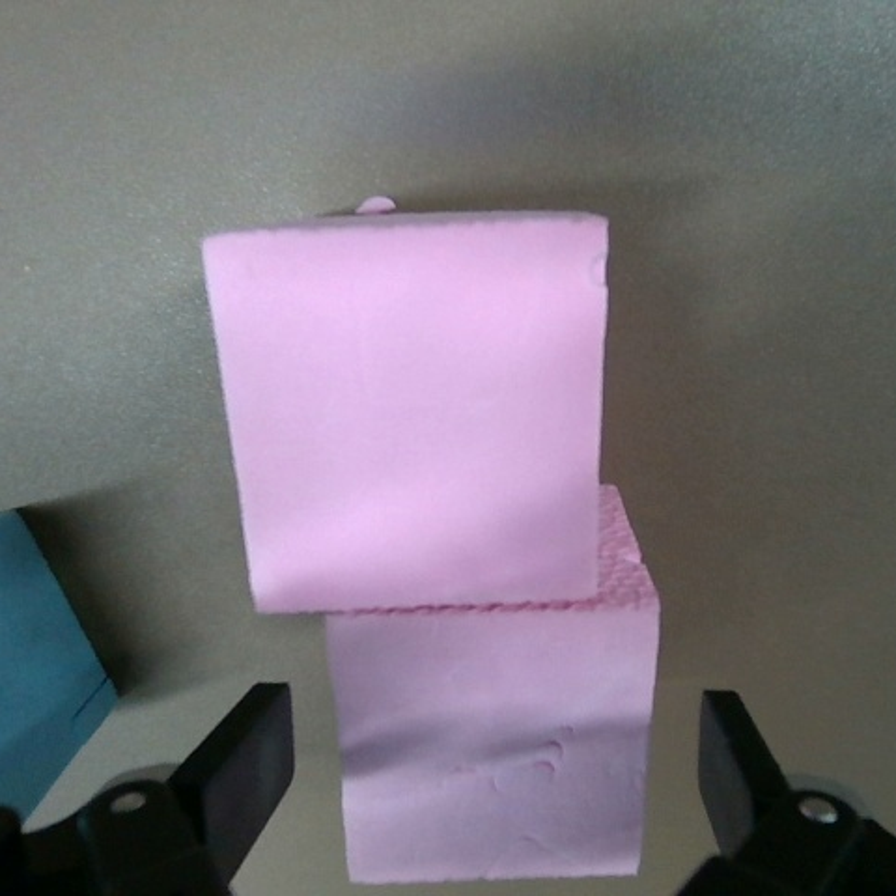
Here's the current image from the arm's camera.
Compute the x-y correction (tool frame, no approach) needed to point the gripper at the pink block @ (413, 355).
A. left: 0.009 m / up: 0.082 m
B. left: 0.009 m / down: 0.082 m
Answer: A.
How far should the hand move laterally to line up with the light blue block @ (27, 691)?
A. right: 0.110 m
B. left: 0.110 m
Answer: B.
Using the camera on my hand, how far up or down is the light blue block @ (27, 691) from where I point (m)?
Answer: up: 0.007 m
